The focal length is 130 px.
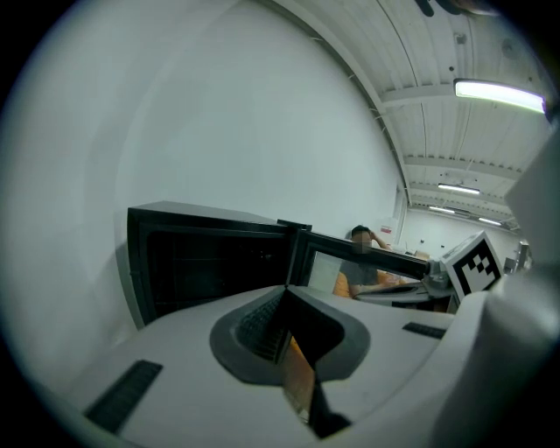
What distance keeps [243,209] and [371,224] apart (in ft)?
6.037

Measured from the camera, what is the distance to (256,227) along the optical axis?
287 millimetres

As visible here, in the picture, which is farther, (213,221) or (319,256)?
(319,256)

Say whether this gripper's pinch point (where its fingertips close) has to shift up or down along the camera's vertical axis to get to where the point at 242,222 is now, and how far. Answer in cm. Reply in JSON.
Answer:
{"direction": "up", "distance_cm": 5.3}

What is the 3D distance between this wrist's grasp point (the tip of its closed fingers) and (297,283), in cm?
24.0

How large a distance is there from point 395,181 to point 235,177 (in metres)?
3.423

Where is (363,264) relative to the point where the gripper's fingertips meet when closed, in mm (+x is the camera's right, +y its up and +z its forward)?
(165, -37, 141)

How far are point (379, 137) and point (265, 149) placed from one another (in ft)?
6.578

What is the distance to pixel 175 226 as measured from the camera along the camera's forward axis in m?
0.188

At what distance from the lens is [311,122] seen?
29.46 inches

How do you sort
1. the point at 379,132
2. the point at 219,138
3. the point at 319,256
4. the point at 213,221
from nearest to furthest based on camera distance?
the point at 213,221, the point at 319,256, the point at 219,138, the point at 379,132

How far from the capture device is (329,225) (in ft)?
3.483

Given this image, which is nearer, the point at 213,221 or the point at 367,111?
the point at 213,221

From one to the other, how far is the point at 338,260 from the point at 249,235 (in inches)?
8.44

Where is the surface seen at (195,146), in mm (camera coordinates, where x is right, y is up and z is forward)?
(-344, 302, 426)

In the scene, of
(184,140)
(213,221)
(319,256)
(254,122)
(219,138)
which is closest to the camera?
(213,221)

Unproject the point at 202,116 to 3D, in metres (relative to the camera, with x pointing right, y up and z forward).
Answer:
(-0.327, 0.434, 0.405)

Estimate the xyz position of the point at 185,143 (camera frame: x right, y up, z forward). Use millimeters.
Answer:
(-377, 305, 398)

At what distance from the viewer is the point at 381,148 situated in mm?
1622

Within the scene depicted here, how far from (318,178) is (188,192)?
78.0 centimetres

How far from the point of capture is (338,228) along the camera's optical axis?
3.812 feet

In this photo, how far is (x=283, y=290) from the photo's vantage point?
9.9cm

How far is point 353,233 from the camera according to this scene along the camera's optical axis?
137.3 cm

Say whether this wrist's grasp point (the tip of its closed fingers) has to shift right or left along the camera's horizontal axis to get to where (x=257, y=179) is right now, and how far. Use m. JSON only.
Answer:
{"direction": "left", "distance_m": 0.130}

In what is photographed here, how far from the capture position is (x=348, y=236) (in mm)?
1329

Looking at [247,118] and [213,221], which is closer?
[213,221]
